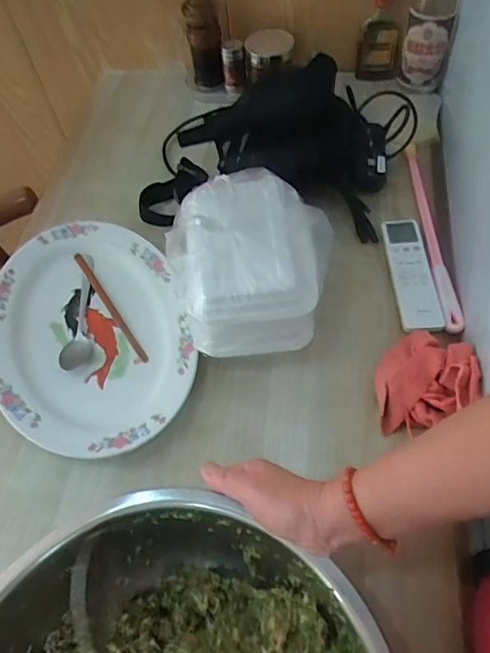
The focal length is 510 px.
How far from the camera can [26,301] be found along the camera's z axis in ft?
2.177

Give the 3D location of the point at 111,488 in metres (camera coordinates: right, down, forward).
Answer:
(-0.146, 0.177, 0.555)

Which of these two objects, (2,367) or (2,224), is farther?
(2,224)

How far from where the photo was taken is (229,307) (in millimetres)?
510

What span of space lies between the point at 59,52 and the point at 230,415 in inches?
30.95

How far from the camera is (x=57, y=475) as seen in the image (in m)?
0.572

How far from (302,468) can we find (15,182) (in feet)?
3.495

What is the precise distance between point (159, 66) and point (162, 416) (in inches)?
26.75

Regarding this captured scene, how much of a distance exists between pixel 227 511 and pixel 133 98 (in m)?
0.773

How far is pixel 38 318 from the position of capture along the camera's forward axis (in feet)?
2.162

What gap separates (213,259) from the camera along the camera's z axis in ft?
1.732

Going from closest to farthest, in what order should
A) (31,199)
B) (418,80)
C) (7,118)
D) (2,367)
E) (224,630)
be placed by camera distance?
(224,630), (2,367), (31,199), (418,80), (7,118)

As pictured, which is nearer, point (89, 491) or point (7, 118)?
point (89, 491)

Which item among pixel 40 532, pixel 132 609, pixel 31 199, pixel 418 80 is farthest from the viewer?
pixel 418 80

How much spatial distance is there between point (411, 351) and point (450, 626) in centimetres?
28.5

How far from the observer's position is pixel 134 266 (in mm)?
682

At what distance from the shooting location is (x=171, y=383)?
580 millimetres

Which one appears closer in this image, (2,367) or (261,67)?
(2,367)

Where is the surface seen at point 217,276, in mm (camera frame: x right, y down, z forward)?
(-28, -51, 516)

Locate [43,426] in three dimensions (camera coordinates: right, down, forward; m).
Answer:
(-0.222, 0.110, 0.560)

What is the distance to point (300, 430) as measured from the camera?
0.587 m

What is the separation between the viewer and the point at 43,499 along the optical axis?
1.838 feet

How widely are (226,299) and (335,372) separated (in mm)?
193
